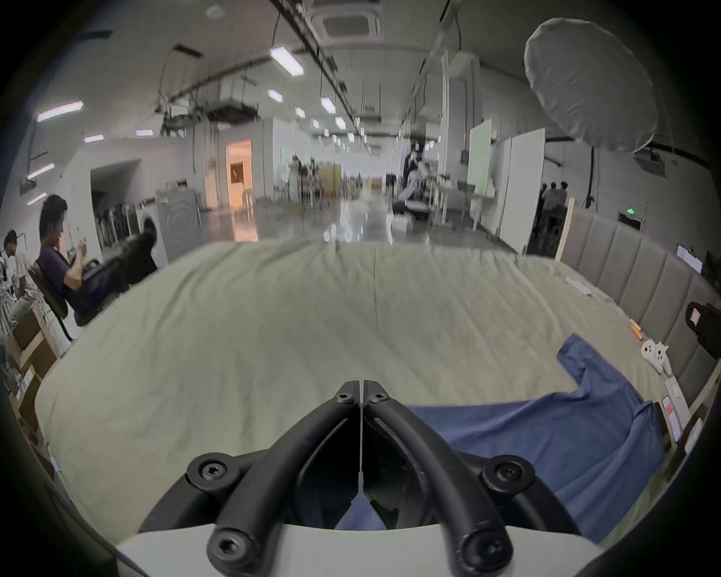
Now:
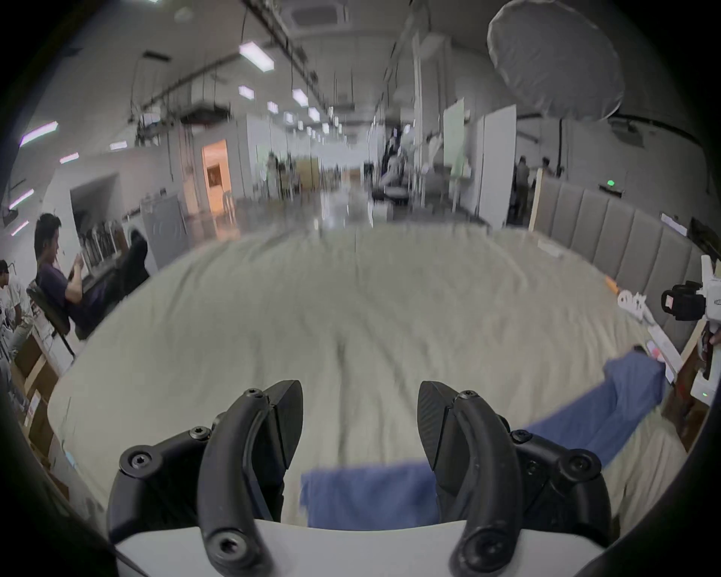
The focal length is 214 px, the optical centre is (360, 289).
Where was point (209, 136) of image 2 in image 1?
[235, 133]
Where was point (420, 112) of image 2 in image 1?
[446, 129]
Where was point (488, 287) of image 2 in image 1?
[520, 332]
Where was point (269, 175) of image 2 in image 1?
[291, 178]
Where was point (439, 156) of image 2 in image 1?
[463, 173]
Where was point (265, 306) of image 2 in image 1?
[265, 333]
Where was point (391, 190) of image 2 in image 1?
[411, 204]
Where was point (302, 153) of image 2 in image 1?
[326, 159]
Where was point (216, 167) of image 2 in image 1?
[240, 164]
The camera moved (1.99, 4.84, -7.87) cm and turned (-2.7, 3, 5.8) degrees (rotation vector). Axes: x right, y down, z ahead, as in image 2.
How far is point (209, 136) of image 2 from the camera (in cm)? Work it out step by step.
In image 1: (235, 133)
Lens distortion: too large to triangulate
Depth ≈ 454.2 cm
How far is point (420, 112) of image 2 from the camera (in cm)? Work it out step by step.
In image 1: (446, 129)
Lens distortion: too large to triangulate
Depth ≈ 421.3 cm
